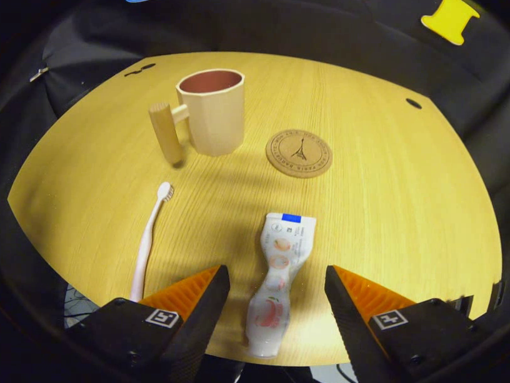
Of the two, the cork coaster and the white toothpaste tube, which one is farther back? Tell me briefly. The cork coaster, it's more distant.
Determine whether the cork coaster is narrower than 0.05 m. (yes/no) no
